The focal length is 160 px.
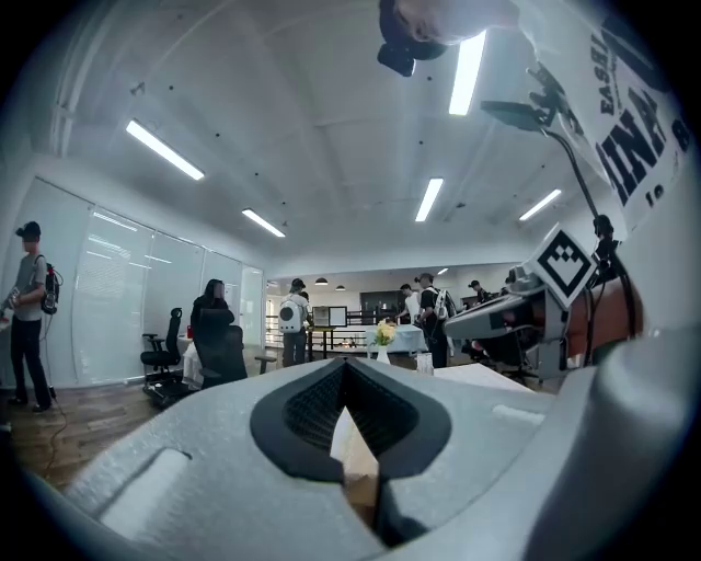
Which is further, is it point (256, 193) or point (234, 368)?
point (256, 193)

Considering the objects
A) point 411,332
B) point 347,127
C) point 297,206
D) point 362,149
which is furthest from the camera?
point 297,206

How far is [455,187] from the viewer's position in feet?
10.180

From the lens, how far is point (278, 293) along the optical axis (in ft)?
21.178

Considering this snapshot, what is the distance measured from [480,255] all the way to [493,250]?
50.8 centimetres

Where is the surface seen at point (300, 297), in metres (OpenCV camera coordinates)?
(-0.706, 0.286, 2.371)

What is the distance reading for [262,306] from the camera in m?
4.717

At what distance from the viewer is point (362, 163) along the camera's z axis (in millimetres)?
2822

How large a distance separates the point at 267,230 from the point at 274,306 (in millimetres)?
3203

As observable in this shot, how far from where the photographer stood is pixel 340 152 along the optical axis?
2.564m

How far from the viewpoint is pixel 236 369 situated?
1299 millimetres

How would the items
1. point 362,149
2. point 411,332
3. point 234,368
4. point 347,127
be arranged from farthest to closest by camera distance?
1. point 411,332
2. point 362,149
3. point 347,127
4. point 234,368

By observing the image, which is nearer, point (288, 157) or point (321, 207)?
point (288, 157)

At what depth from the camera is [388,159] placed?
267.6 centimetres

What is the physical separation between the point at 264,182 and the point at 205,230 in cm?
164.1

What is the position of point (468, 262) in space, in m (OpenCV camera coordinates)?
(3.353, -0.441, 4.045)

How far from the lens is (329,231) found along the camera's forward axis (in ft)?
16.190

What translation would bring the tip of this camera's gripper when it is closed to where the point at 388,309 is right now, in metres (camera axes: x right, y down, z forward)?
(1.468, 1.120, 5.895)

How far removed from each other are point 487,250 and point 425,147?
137.90 inches

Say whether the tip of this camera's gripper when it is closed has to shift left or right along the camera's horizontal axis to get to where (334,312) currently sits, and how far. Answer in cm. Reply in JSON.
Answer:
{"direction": "left", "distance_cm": 32.2}

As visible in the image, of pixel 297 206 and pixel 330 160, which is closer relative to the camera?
pixel 330 160

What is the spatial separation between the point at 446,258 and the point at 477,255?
96.5 centimetres

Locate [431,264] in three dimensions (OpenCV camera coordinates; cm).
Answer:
(225.5, -37.1, 424.9)

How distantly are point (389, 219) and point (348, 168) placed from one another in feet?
7.100

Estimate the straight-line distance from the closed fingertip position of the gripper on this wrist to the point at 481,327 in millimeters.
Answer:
142

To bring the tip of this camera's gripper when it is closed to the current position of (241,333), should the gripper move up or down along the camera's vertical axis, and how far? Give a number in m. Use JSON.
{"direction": "down", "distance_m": 0.539}

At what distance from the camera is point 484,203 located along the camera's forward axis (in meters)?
3.337
